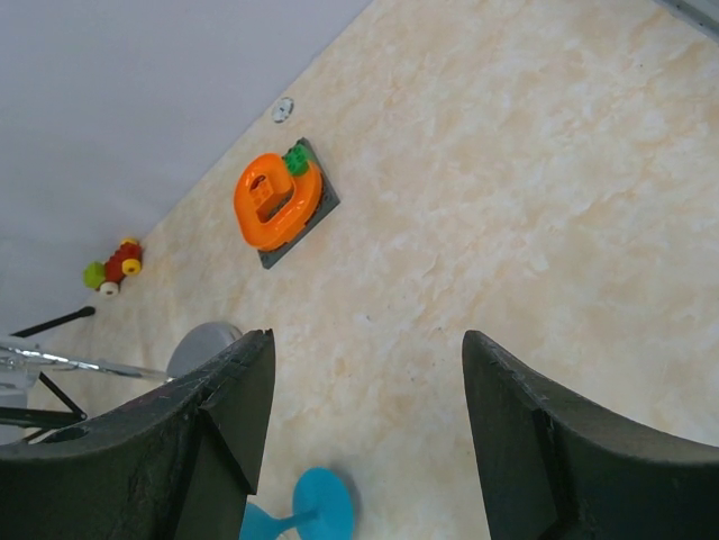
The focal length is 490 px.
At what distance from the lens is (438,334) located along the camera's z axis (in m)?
0.439

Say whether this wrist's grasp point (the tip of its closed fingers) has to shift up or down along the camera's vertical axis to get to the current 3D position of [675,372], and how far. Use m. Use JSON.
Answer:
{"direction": "down", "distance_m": 0.048}

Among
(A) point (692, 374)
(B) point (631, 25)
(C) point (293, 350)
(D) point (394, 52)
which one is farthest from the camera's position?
(D) point (394, 52)

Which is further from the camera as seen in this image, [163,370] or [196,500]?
[163,370]

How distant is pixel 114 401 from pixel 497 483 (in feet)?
2.504

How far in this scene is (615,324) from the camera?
0.352 meters

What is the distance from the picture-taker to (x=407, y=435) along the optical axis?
427mm

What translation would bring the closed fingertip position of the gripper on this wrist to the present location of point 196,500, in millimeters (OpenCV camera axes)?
(-30, 18, -64)

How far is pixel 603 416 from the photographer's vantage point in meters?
0.083

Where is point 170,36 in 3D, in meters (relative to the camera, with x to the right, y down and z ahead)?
(-0.237, -0.292, 0.615)

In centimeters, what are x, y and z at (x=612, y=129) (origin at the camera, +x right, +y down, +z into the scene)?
(21.2, -11.7, 39.7)

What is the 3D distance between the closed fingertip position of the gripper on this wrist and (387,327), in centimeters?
33.0

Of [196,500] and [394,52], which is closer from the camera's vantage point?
[196,500]

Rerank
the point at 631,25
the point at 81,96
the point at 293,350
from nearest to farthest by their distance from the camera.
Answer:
1. the point at 631,25
2. the point at 293,350
3. the point at 81,96

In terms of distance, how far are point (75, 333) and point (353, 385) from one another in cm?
64.3

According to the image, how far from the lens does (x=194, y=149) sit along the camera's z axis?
745 mm

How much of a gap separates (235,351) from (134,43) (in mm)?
623

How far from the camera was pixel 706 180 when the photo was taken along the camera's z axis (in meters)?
0.343

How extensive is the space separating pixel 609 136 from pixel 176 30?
0.521 metres

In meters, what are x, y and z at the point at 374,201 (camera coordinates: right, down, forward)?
(0.017, -0.075, 0.538)

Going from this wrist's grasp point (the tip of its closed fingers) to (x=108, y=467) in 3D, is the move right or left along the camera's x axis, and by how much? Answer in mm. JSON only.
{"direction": "left", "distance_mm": 31}

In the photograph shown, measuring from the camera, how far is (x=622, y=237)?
0.366 m

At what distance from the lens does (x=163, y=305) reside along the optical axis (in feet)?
2.411

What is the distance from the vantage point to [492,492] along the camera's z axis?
0.109 meters

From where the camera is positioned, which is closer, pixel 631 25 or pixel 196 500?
pixel 196 500

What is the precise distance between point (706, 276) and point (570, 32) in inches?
10.48

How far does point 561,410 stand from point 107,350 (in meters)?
0.846
